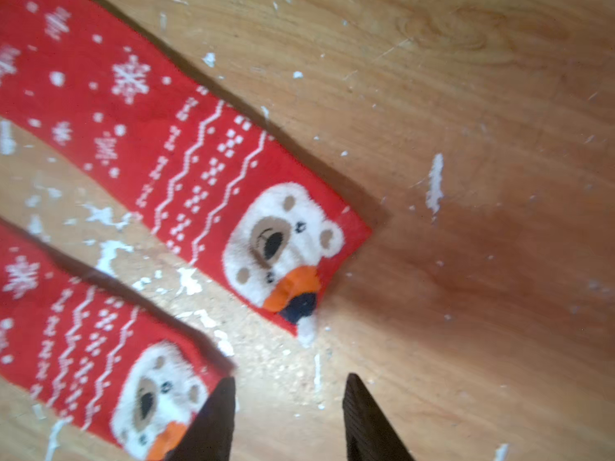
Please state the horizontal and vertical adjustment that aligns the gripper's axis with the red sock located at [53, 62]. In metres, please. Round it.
0.14 metres left / 0.10 metres up
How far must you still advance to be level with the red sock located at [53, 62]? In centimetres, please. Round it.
about 12 centimetres
